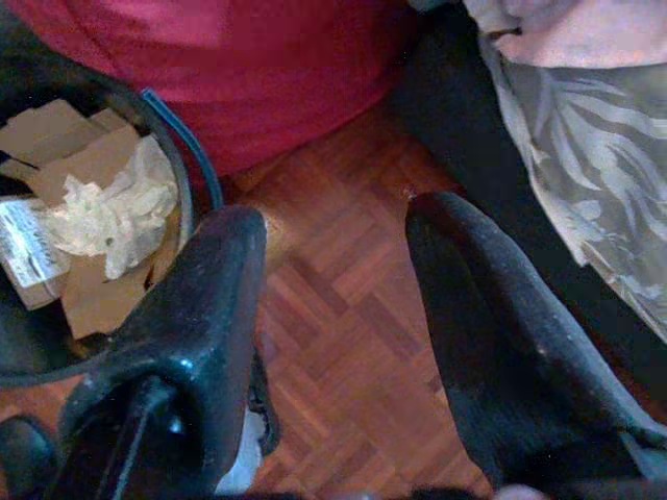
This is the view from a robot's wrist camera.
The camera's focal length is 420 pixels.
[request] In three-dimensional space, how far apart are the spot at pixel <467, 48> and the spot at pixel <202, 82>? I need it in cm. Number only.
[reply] 25.6
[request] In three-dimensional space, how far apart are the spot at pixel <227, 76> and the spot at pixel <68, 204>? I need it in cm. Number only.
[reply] 27.2
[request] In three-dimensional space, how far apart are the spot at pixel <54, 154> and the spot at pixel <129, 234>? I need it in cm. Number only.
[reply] 13.5
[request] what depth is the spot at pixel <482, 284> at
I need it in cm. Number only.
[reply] 6.5
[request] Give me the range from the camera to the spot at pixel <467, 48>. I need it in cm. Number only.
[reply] 40.4
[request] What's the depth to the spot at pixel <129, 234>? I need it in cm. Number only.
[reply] 46.3
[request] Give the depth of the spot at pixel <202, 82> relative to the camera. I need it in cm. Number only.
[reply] 38.7
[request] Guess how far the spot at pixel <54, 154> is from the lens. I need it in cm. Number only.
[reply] 48.0
